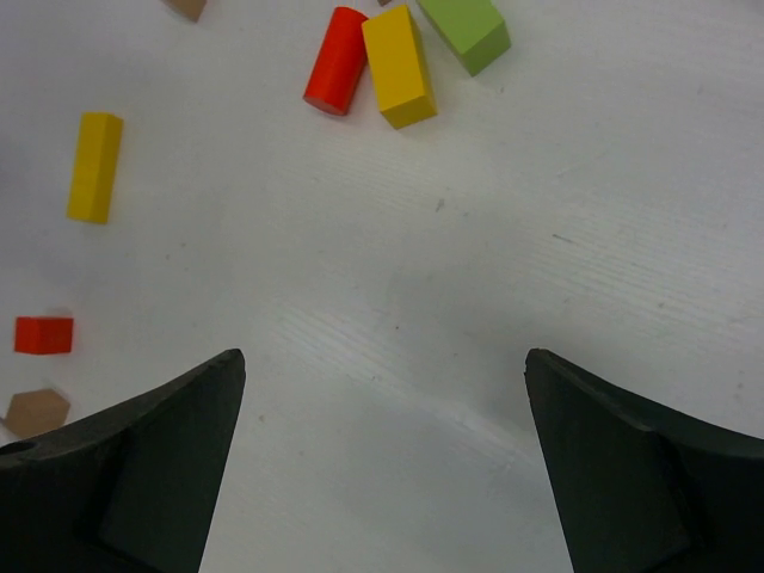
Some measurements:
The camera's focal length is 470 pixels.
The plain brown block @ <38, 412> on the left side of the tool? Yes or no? yes
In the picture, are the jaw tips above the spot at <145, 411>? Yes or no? yes
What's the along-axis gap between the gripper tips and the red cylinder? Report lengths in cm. around 16.5 cm
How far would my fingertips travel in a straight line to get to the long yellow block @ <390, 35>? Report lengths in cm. around 16.5 cm
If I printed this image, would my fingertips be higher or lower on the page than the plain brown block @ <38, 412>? higher
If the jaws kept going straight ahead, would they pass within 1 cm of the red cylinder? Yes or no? no
